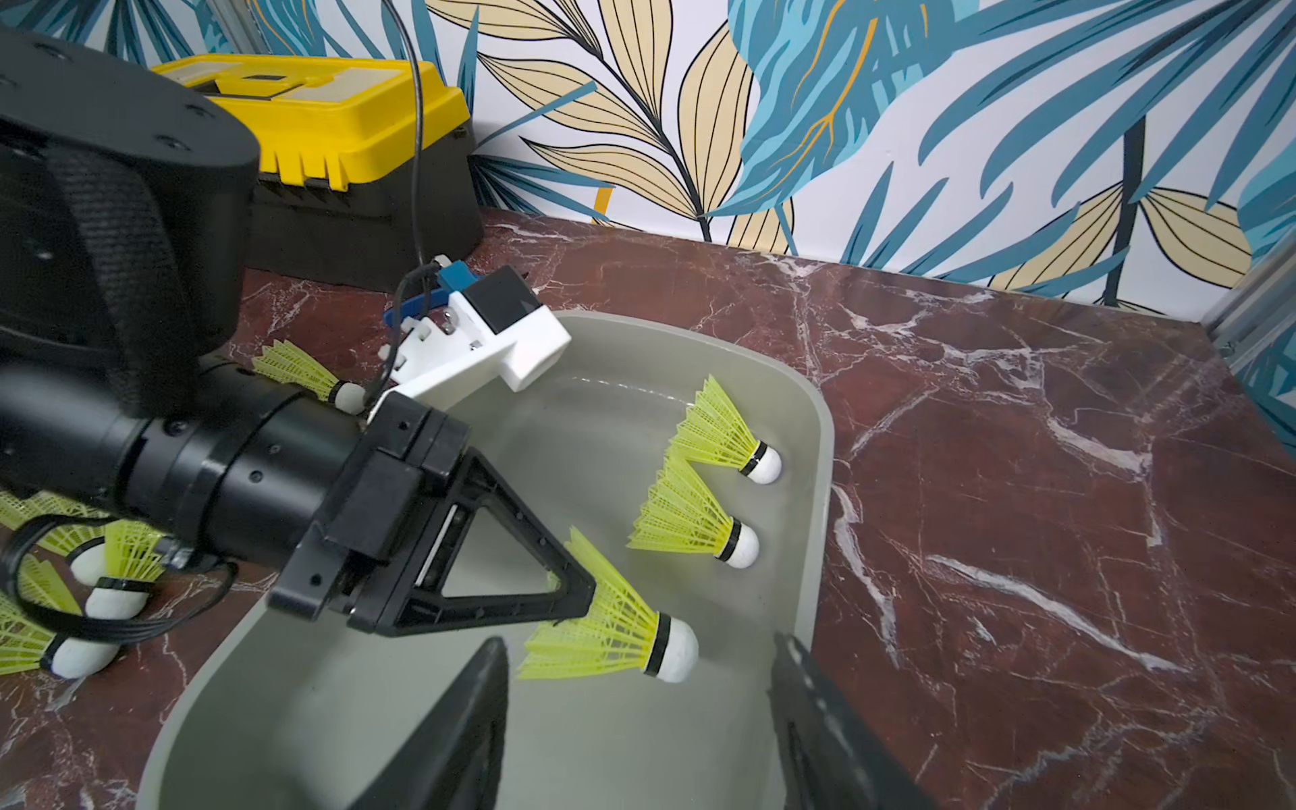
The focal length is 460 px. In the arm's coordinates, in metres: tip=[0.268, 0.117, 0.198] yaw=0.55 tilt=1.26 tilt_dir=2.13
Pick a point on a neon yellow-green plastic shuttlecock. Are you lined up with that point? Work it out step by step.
Neon yellow-green plastic shuttlecock: pixel (616, 632)
Going straight down, the gripper lands at: (648, 798)
Error right in the image ~ -0.013 m
Error up in the image ~ 0.047 m
Image right, in the arm's axes = (cos(yaw), sin(yaw)) = (cos(0.55), sin(0.55)) = (0.853, 0.523)
Image up, in the arm's axes = (-sin(yaw), cos(yaw)) = (-0.523, 0.853)
Move = error right * image right + error up * image up = -0.013 * (0.853, 0.523) + 0.047 * (-0.523, 0.853) = (-0.036, 0.033) m
New position = tip + move = (0.268, 0.117) + (-0.036, 0.033) = (0.232, 0.150) m
Distance to move = sqrt((-0.036)**2 + 0.033**2) = 0.049 m
Lined up (within 0.02 m)? 0.049 >= 0.02, so no
